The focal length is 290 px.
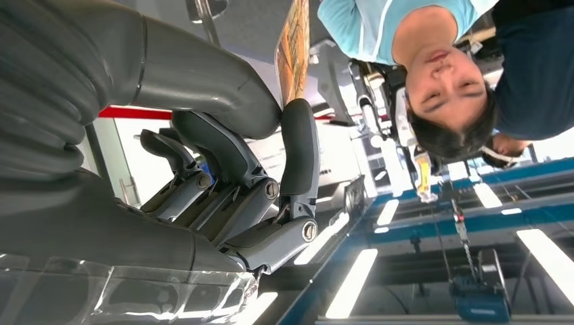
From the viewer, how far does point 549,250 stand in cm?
257.7

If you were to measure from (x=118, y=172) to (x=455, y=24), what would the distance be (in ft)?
11.653

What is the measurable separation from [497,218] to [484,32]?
8.736 ft

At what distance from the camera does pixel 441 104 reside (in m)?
0.568

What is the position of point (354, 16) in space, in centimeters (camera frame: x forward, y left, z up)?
(69.3, -16.4, 35.8)

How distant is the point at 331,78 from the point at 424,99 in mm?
2969

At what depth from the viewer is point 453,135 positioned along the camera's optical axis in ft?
1.896

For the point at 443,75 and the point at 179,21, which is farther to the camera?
the point at 179,21

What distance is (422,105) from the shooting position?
595 mm

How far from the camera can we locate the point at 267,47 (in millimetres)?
3069

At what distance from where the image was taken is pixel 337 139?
23.038ft

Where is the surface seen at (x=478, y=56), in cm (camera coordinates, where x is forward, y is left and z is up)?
(214.8, -143.8, 81.9)

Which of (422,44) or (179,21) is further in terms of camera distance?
(179,21)

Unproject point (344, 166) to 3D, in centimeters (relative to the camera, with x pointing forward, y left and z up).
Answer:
(703.8, -142.6, 0.5)

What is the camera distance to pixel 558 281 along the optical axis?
2.145m

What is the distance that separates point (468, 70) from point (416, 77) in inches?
3.57

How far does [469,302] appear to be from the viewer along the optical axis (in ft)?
5.194

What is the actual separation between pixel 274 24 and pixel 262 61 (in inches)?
32.74

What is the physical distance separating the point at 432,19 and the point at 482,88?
0.187 m

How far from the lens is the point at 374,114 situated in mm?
1992
